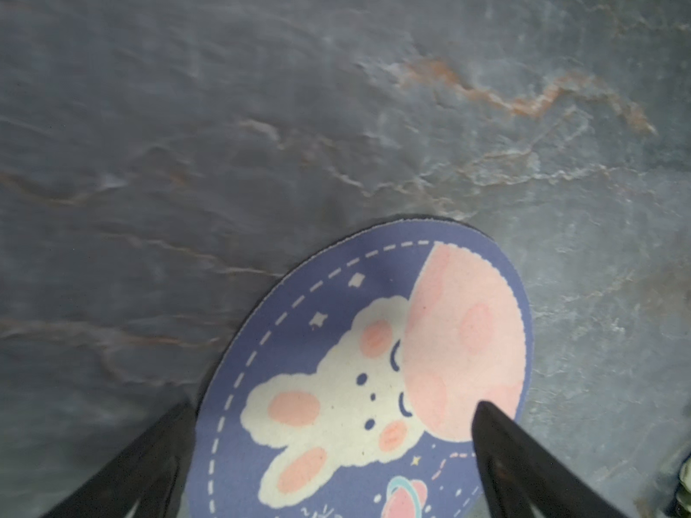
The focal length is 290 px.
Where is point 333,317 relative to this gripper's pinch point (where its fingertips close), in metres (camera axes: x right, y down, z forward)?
(0.003, -0.029, 0.013)

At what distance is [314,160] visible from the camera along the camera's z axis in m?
0.10

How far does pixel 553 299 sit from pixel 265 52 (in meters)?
0.18

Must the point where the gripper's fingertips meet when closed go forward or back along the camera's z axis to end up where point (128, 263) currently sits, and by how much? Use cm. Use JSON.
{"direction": "back", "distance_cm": 1.8}

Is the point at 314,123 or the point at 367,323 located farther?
the point at 367,323

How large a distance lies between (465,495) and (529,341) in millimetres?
90

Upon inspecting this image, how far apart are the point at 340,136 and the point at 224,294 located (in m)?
0.06

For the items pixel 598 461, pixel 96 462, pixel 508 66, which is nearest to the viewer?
pixel 96 462

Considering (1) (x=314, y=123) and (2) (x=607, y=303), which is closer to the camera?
(1) (x=314, y=123)

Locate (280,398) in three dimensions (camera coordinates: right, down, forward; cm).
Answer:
(-2.4, 4.8, 10.6)

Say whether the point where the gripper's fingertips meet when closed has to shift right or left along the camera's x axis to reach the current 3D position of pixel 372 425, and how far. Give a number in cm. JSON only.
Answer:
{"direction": "right", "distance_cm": 1.9}

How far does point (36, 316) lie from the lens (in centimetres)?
7.1

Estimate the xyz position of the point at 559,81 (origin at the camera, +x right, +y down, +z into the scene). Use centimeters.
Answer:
(9.5, -7.4, 13.6)

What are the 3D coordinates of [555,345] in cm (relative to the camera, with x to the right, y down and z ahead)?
(12.5, 4.8, 18.5)

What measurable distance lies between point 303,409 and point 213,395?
34 millimetres

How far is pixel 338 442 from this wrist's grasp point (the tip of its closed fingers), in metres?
0.03

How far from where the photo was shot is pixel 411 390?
0.439 feet

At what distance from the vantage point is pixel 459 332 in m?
0.14

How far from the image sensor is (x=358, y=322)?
0.11 meters

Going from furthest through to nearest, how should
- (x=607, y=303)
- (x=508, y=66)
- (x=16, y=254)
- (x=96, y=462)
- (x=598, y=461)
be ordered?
1. (x=598, y=461)
2. (x=607, y=303)
3. (x=508, y=66)
4. (x=96, y=462)
5. (x=16, y=254)

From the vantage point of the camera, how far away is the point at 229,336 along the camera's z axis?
0.10 meters

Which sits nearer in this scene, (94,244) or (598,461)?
(94,244)

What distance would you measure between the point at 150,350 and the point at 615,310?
269 millimetres

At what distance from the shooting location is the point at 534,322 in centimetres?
17.0

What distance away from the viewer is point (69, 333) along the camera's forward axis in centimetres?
7.6

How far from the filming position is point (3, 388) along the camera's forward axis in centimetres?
7.2

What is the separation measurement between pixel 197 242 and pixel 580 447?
299mm
